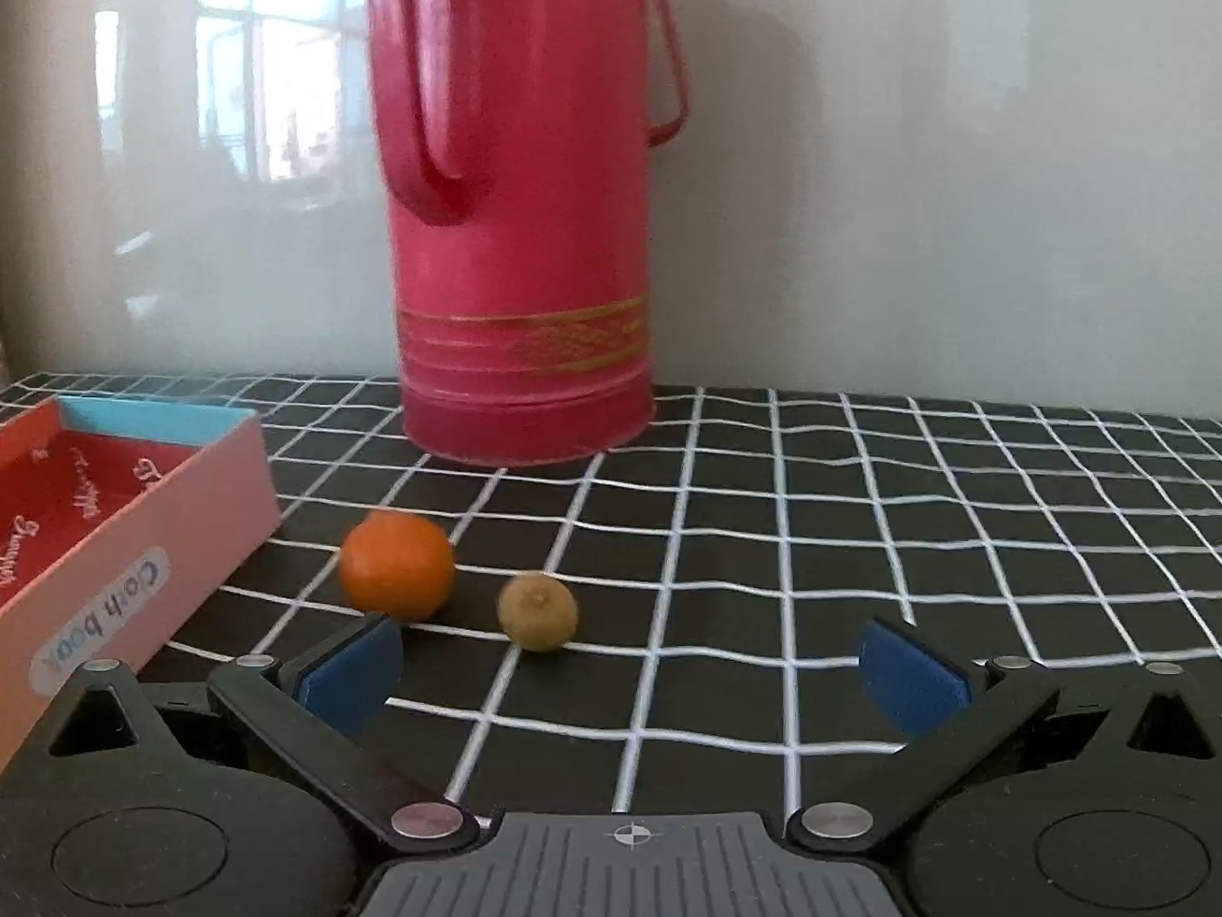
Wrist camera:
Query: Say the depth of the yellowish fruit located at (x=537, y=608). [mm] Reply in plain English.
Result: Measured from the camera, the yellowish fruit located at (x=537, y=608) is 223 mm away.
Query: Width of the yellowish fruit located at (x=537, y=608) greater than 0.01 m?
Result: yep
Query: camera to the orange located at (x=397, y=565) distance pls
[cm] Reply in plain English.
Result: Looking through the camera, the orange located at (x=397, y=565) is about 22.8 cm away.
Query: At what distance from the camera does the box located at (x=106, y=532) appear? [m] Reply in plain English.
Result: The distance between the lens and the box located at (x=106, y=532) is 0.187 m.
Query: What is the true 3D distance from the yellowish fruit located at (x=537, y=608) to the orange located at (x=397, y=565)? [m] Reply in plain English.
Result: distance from the yellowish fruit located at (x=537, y=608) to the orange located at (x=397, y=565) is roughly 0.051 m
